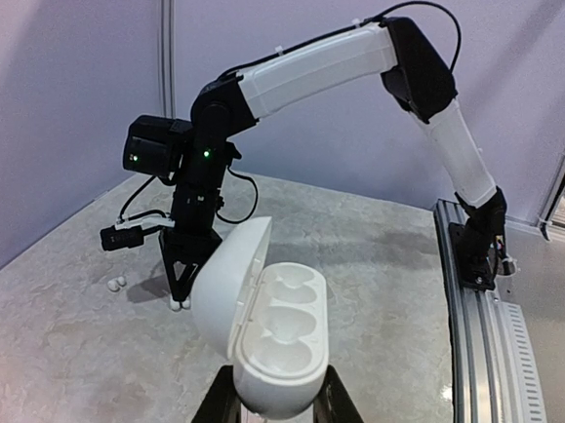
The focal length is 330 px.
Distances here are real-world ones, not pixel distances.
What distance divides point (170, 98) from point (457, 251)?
0.79m

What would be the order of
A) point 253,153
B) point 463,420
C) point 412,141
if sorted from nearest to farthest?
point 463,420, point 412,141, point 253,153

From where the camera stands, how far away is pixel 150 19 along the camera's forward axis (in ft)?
2.23

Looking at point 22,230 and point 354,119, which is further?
point 354,119

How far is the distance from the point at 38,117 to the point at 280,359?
0.63 m

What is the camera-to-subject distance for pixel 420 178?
0.73 metres

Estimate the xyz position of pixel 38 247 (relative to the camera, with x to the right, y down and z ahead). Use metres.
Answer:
(-0.439, 0.065, 0.486)

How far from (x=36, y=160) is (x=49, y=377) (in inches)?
15.51

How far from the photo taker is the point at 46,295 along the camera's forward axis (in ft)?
1.31

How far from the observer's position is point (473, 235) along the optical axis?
0.52 metres

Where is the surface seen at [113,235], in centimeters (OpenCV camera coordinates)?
(-19.8, 2.8, 35.5)

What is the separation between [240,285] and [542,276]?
0.69 metres

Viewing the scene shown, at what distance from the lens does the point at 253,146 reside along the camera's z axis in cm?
83.5

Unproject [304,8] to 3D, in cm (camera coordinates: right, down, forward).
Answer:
(5.1, -44.5, 63.3)

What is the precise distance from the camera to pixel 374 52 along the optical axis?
0.33 meters

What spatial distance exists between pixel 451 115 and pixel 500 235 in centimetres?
25.8

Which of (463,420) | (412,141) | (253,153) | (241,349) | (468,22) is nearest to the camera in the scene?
(241,349)

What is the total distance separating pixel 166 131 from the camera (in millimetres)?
360

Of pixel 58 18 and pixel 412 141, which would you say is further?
pixel 412 141

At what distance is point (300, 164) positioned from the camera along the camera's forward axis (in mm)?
817

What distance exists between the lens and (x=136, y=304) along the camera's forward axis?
1.361ft

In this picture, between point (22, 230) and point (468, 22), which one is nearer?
point (22, 230)

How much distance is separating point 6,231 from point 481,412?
30.19 inches
